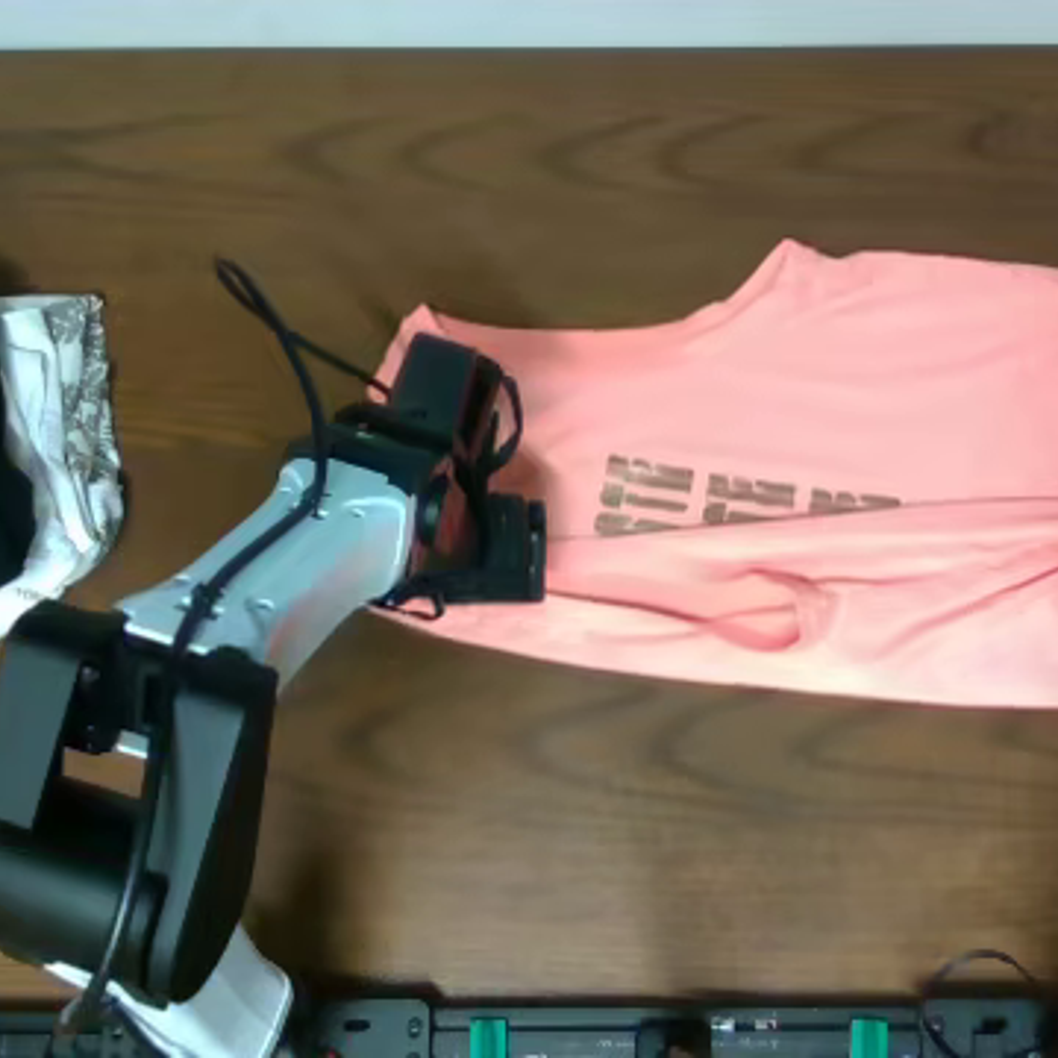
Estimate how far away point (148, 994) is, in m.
0.478
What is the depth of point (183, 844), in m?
0.456
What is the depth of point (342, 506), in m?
0.602
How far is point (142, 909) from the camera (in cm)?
45.8
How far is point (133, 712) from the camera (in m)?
0.498
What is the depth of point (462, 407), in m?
0.738
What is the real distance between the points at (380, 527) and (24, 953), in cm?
22.7
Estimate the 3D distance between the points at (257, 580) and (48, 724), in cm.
9.9
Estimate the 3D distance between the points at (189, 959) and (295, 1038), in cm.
25.7
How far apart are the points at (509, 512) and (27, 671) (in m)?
0.399
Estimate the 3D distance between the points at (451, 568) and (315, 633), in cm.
21.6
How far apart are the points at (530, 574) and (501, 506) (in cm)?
4.7
